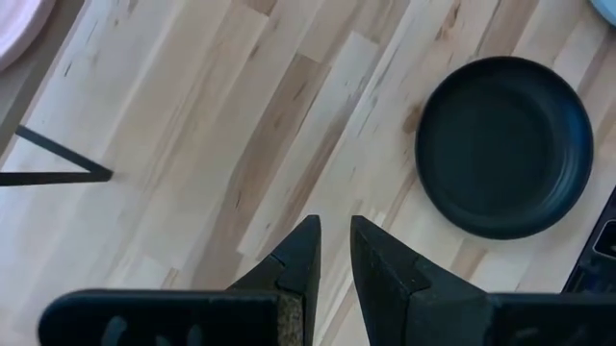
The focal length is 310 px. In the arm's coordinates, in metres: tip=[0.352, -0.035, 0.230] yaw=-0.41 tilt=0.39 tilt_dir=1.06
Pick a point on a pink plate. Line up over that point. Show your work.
Pink plate: at (15, 19)
Spot straight below the gripper: (312, 201)
Gap right in the picture ≈ -0.186 m
Gap up in the picture ≈ 0.119 m
Picture right, in the arm's axes = (cos(yaw), sin(yaw)) = (cos(-0.41), sin(-0.41)) = (0.917, -0.399)
Picture up, in the arm's axes = (-sin(yaw), cos(yaw)) = (0.399, 0.917)
Move = gap right × picture right + gap up × picture up = -0.186 × (0.917, -0.399) + 0.119 × (0.399, 0.917) = (-0.123, 0.183) m
New position = tip + move = (0.352, -0.035) + (-0.123, 0.183) = (0.229, 0.148) m
Distance to move = √((-0.123)² + 0.183²) = 0.220 m
Lined up before moving (within 0.02 m)? 0.220 ≥ 0.02, so no
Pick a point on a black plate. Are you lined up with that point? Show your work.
Black plate: at (503, 145)
Spot straight below the gripper: (312, 201)
Gap right in the picture ≈ 0.220 m
Gap up in the picture ≈ 0.062 m
Picture right, in the arm's axes = (cos(yaw), sin(yaw)) = (cos(-0.41), sin(-0.41)) = (0.917, -0.399)
Picture up, in the arm's axes = (-sin(yaw), cos(yaw)) = (0.399, 0.917)
Move = gap right × picture right + gap up × picture up = 0.220 × (0.917, -0.399) + 0.062 × (0.399, 0.917) = (0.226, -0.031) m
New position = tip + move = (0.352, -0.035) + (0.226, -0.031) = (0.578, -0.066) m
Distance to move = √(0.226² + (-0.031)²) = 0.228 m
Lined up (within 0.02 m)? 0.228 ≥ 0.02, so no
